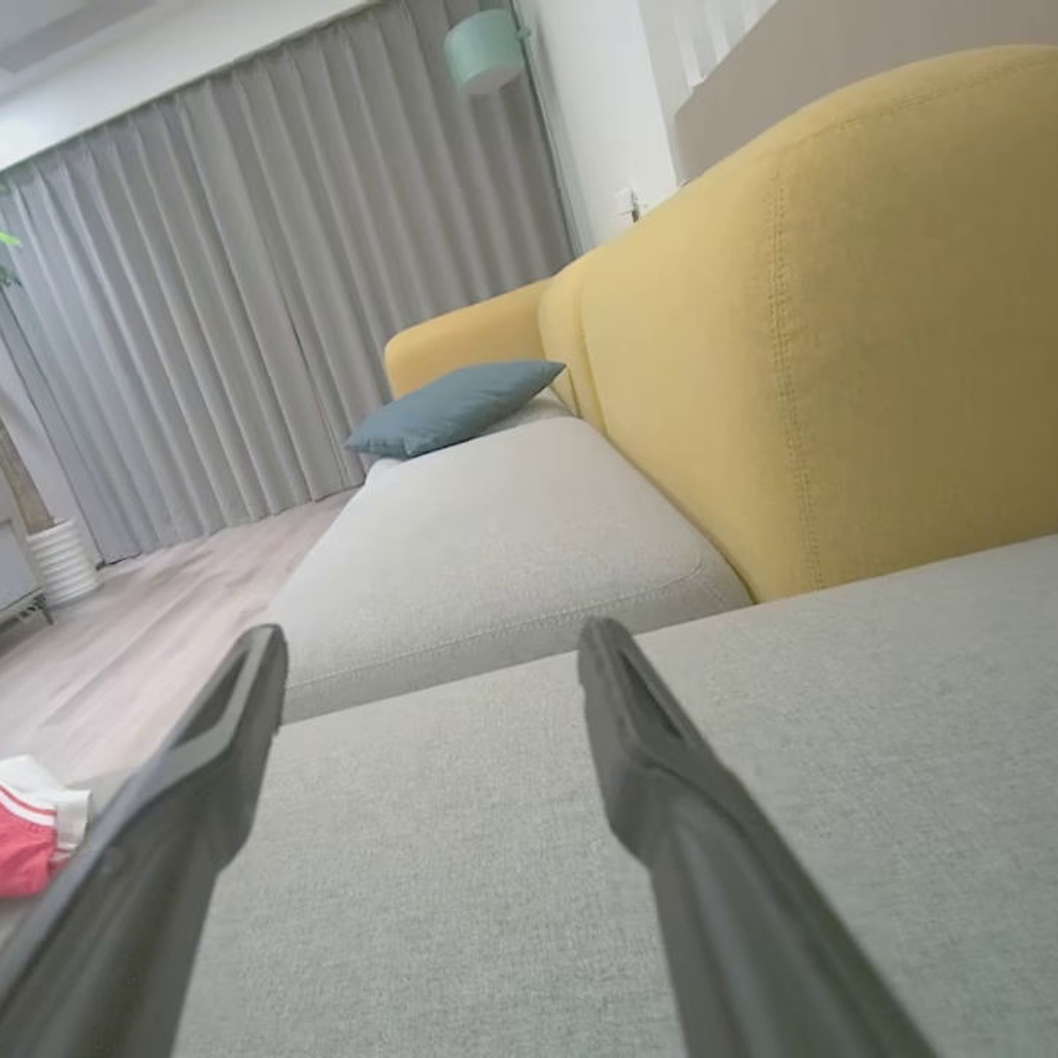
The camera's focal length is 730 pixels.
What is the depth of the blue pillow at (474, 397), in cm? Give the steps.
Actual span ≈ 50.9 cm
Edges: (366, 453), (546, 361)
Span in pixels = √((546 - 366)² + (453 - 361)²) = 202 px
Depth = focal length × actual span / span in pixels = 730 × 50.9 / 202 = 183.9 cm
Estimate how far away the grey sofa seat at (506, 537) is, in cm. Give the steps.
Actual span ≈ 48.9 cm
Edges: (278, 596), (661, 498)
Span in pixels = √((661 - 278)² + (596 - 498)²) = 395 px
Depth = focal length × actual span / span in pixels = 730 × 48.9 / 395 = 90.4 cm
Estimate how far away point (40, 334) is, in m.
3.866
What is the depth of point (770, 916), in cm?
6.5
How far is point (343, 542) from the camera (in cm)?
109.3
